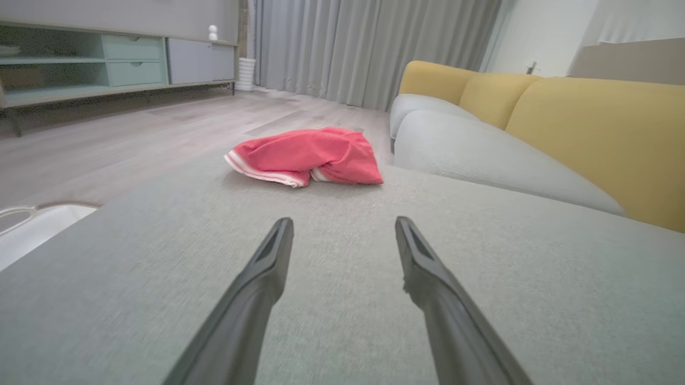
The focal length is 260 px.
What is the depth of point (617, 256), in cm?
31.0
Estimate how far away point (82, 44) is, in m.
1.364
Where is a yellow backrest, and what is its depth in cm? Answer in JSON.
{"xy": [605, 123], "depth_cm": 84.1}
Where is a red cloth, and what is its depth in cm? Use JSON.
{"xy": [327, 153], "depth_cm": 33.9}
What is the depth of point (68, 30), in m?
1.283
